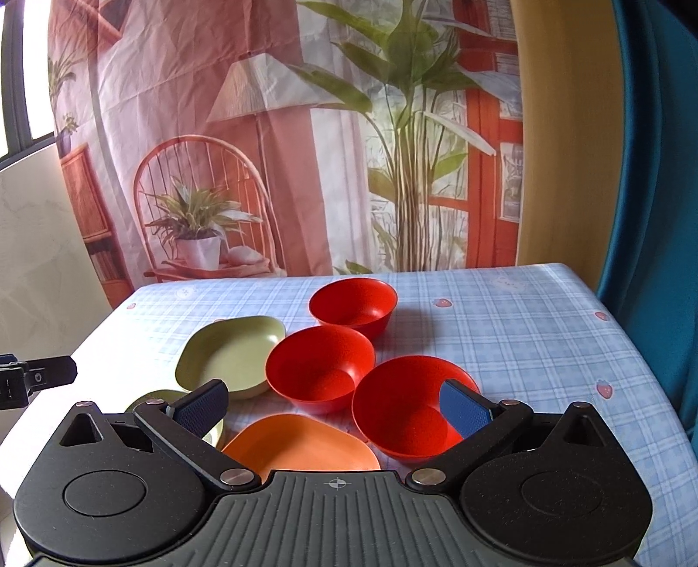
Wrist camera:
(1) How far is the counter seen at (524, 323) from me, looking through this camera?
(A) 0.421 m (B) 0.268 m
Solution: A
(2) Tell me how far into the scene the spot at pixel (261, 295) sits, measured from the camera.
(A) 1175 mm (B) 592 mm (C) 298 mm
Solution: B
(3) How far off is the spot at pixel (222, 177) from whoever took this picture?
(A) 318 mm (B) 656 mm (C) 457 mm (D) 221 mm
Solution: B
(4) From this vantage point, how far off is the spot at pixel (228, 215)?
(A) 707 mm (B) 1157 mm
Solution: A
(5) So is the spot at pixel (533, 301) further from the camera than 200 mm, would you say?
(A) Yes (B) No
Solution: A
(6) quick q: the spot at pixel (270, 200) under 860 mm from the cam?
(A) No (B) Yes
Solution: B
